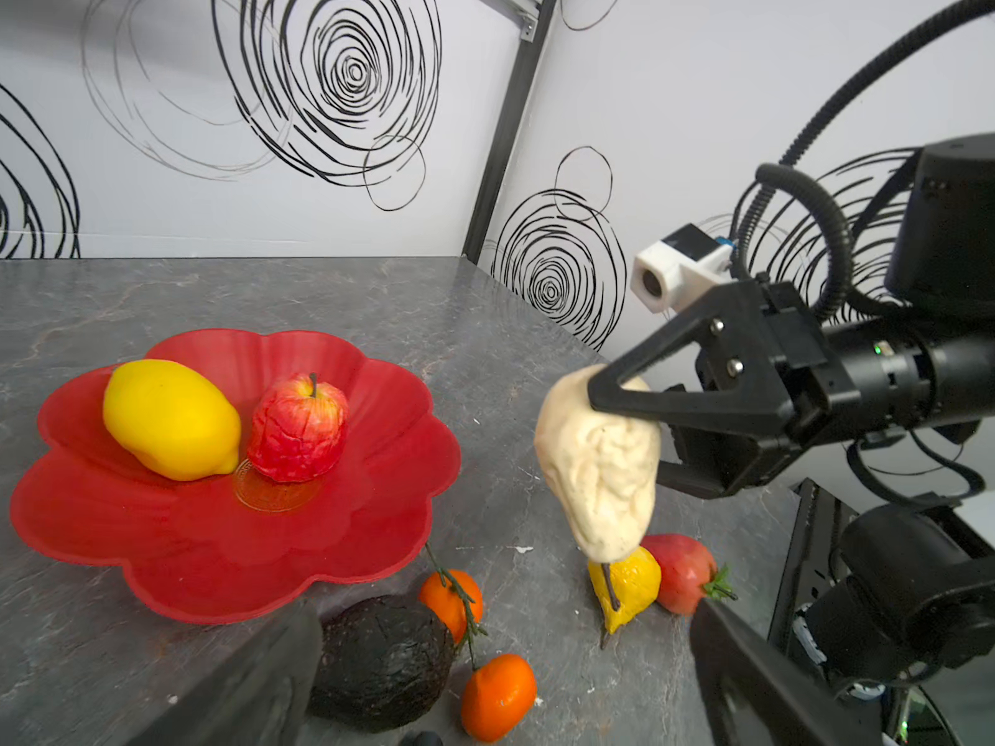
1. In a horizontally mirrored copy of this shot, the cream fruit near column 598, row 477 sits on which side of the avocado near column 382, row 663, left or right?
left
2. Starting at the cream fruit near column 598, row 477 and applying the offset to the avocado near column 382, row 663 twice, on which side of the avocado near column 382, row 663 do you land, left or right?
left
